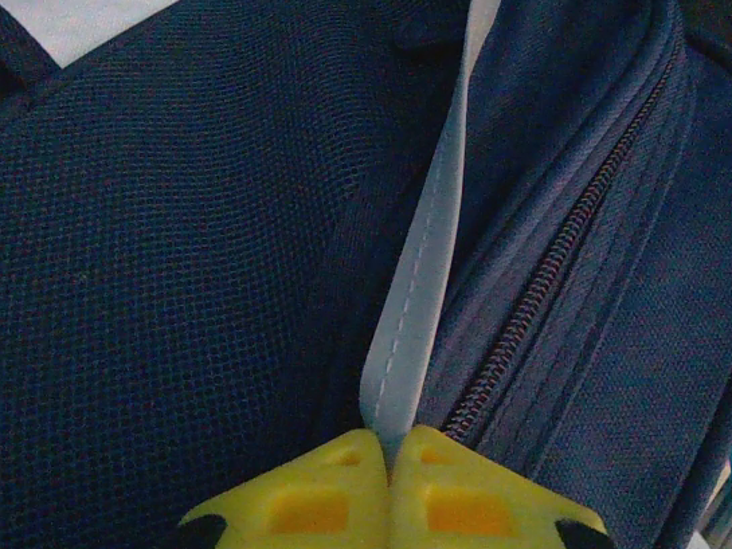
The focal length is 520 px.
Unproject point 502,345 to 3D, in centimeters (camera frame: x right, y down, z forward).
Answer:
(2.8, 1.5, 10.8)

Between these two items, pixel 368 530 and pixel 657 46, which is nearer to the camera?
pixel 368 530

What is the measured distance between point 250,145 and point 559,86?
3.52 inches

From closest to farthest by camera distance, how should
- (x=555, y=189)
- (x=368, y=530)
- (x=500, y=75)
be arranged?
(x=368, y=530) < (x=555, y=189) < (x=500, y=75)

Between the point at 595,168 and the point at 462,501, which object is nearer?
the point at 462,501

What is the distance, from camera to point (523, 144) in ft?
0.421

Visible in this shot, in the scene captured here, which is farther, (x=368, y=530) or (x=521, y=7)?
(x=521, y=7)

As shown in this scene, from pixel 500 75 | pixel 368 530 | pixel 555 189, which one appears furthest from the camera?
pixel 500 75

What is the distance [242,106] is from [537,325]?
11.0cm

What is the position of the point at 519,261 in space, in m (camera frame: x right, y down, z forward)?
(0.034, -0.003, 0.114)

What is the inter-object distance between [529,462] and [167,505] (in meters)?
0.078

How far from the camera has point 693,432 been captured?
127 mm

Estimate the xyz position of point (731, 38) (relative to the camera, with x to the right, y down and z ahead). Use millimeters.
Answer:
(415, -269, 572)

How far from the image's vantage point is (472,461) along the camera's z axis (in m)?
0.077

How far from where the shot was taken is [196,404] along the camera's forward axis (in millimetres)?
121

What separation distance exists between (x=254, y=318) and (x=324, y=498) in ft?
0.230

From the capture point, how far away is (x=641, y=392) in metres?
0.127

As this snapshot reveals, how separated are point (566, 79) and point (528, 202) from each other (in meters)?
0.046

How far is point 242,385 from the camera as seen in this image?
125mm

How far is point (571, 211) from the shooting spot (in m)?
0.122

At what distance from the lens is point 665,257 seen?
5.51 inches

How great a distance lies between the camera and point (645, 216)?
0.140 meters
